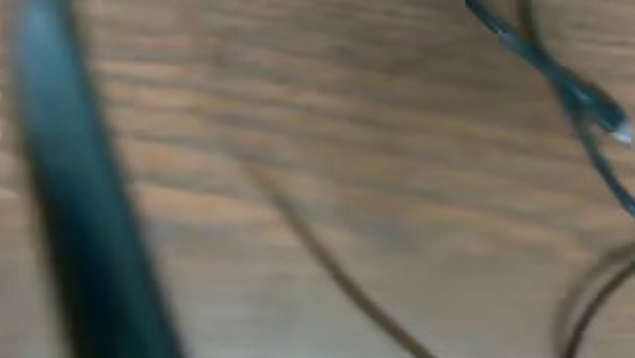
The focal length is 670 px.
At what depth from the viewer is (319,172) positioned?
26.9 cm

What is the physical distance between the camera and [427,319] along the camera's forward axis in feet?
0.843

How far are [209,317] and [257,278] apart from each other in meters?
0.023

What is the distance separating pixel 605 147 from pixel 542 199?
1.33 inches

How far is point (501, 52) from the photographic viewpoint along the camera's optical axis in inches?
10.73

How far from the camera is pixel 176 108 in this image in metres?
0.277

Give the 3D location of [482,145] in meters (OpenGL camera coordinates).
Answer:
(0.067, 0.013, -0.267)

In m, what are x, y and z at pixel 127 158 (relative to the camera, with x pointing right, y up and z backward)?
(-0.073, 0.007, -0.275)

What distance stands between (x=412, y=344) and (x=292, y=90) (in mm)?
111

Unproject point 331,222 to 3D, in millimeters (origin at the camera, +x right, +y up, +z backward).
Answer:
(6, -17, -265)

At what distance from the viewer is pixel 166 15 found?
0.928 feet

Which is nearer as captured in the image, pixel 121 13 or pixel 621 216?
pixel 621 216

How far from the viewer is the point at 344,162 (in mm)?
269

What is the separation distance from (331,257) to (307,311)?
23mm

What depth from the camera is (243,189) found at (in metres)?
0.270

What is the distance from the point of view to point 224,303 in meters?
0.263

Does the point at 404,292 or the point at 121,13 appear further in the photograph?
the point at 121,13

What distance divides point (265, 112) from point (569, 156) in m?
0.123

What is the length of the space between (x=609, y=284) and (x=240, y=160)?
0.154 metres

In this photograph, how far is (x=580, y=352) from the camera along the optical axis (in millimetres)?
251

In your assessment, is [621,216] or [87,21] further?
[87,21]
